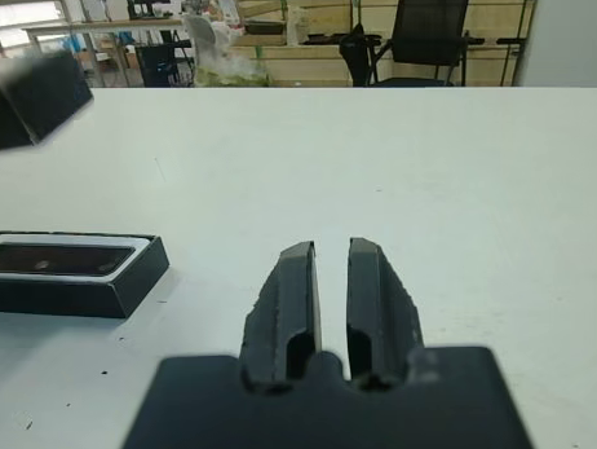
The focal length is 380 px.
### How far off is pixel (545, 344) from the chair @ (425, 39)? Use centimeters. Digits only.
235.9

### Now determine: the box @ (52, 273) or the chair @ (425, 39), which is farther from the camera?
chair

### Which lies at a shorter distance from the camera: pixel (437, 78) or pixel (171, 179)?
pixel (171, 179)

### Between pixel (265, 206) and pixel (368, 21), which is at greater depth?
pixel (368, 21)

